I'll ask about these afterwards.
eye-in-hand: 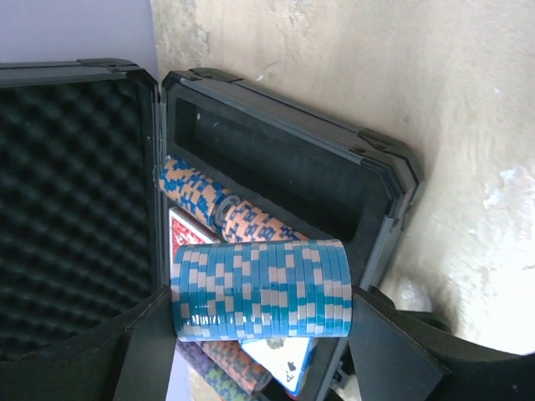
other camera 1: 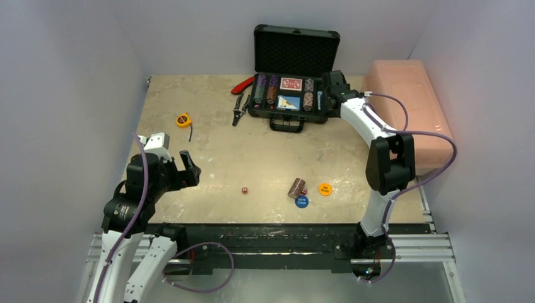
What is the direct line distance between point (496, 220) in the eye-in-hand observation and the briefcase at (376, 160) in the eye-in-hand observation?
My estimate is 84 mm.
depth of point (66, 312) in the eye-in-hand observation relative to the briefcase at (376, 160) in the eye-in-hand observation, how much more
The gap is 165 mm.
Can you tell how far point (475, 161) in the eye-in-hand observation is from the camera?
205 mm from the camera.
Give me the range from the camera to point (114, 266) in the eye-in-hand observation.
I'd estimate 372 mm.
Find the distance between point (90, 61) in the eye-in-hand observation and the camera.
278 mm from the camera.
